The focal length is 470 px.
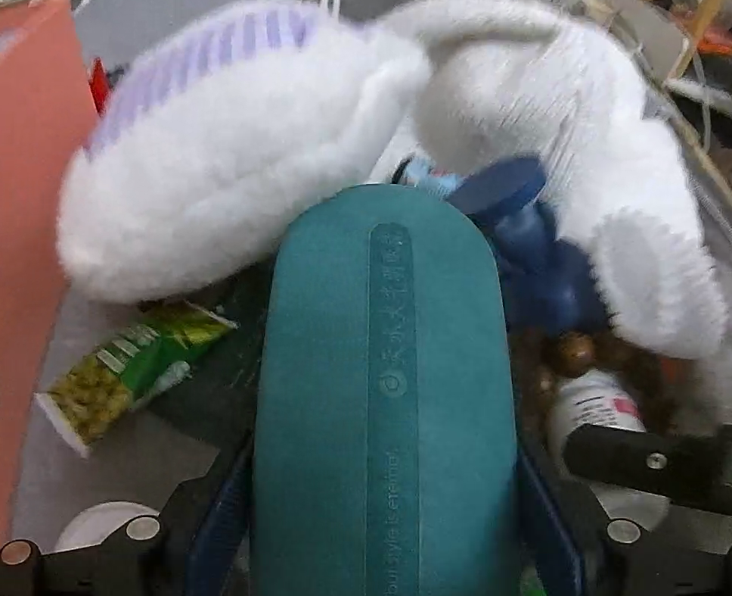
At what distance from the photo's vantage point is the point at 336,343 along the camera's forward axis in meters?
0.121

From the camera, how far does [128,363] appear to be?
174 millimetres

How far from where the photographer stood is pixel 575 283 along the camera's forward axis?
192mm

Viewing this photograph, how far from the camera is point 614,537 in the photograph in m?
0.072

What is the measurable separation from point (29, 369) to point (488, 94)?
0.259 metres

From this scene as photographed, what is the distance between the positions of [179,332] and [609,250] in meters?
0.186

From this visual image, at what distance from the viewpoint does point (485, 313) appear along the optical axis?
130 millimetres

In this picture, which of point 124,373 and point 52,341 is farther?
point 52,341

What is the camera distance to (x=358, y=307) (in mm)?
126

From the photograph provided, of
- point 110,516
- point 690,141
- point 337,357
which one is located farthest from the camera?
point 690,141

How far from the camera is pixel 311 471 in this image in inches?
4.20

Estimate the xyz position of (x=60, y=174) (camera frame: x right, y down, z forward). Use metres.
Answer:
(-0.158, -0.065, 0.199)

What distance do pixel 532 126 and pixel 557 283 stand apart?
2.97 inches

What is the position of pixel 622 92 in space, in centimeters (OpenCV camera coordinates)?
(15.7, -12.8, 23.6)

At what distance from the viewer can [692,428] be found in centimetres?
19.7

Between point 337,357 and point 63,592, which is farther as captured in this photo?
point 337,357

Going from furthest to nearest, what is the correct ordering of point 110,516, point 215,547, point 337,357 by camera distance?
point 110,516 > point 337,357 > point 215,547

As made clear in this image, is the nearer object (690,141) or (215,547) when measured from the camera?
(215,547)

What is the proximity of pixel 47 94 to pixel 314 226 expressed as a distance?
16.2 cm

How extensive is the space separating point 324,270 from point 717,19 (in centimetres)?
75.4

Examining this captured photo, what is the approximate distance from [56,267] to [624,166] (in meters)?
0.306

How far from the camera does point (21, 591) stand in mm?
54

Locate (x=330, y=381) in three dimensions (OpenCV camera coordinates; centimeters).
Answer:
(-0.9, 2.1, 11.6)
